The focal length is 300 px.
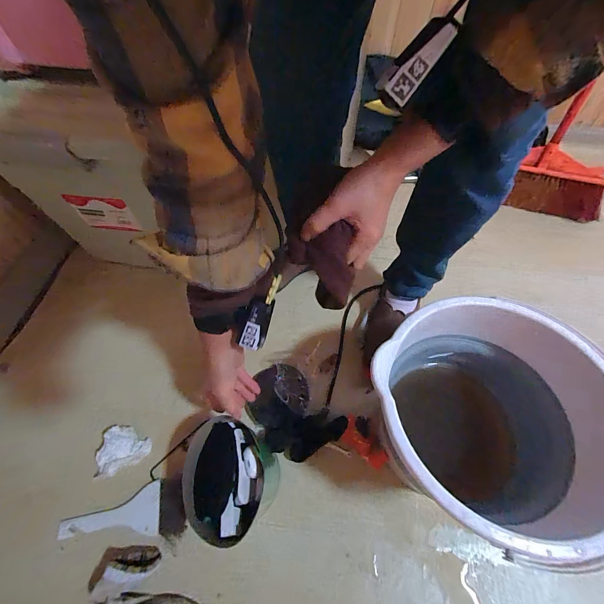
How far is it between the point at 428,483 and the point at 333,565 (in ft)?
0.896

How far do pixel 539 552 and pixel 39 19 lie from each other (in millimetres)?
966

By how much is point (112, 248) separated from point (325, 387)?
0.642 m

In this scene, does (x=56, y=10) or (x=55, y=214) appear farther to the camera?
(x=55, y=214)

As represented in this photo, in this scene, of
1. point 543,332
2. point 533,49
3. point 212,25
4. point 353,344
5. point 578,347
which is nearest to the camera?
point 212,25

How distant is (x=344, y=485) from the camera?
19.37 inches

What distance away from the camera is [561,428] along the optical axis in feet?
1.263

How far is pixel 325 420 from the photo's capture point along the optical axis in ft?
1.757

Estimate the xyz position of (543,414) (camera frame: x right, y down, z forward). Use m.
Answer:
(0.334, 0.155, 0.409)

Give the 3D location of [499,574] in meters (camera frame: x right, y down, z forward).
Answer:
(0.288, 0.397, 0.432)

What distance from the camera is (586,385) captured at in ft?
1.183

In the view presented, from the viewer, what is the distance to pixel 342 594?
417 mm

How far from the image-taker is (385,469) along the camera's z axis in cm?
50.0

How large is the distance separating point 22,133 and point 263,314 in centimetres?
67.3

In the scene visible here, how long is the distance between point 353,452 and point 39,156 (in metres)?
0.868

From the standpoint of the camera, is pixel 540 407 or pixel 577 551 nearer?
pixel 577 551

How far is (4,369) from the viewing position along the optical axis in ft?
2.053

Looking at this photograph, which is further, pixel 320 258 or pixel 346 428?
pixel 346 428

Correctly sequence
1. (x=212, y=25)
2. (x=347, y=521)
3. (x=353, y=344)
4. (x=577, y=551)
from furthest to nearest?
1. (x=353, y=344)
2. (x=347, y=521)
3. (x=577, y=551)
4. (x=212, y=25)

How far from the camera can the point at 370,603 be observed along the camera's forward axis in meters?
0.414

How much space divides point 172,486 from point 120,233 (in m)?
0.619

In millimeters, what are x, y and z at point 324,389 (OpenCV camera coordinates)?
(43, 168, 571)

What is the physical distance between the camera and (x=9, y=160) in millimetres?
576
